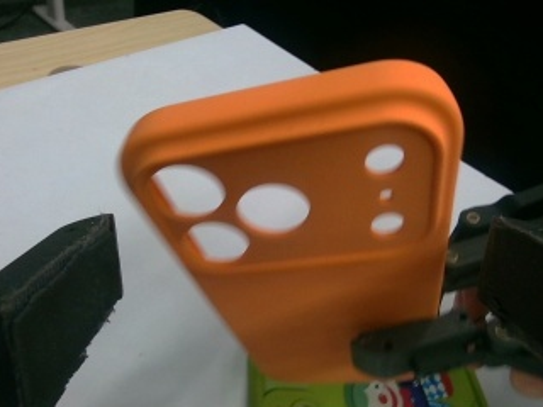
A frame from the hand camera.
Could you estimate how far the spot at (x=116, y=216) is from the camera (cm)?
24.9 centimetres
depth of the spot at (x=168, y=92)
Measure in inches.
14.0 inches
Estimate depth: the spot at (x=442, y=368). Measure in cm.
12.2 centimetres
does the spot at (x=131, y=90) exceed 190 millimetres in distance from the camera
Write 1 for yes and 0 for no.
1
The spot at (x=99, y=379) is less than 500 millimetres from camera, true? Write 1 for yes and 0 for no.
1
